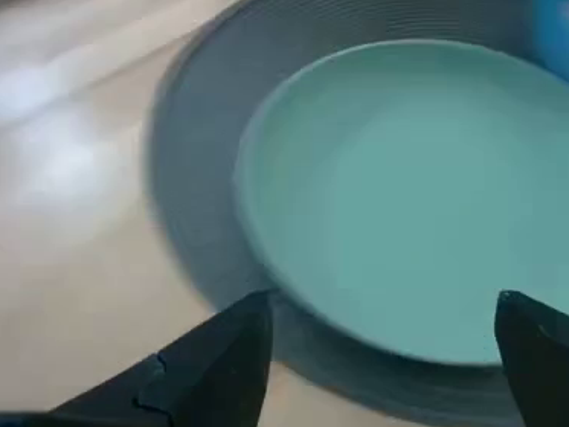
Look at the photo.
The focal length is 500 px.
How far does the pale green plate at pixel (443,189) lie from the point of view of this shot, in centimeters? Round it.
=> 26
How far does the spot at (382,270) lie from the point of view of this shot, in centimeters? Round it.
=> 23
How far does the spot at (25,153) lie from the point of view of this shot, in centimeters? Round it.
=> 29
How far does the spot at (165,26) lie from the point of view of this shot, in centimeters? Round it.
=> 36
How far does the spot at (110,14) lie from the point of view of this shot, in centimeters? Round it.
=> 37
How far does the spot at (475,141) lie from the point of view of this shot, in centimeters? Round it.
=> 28
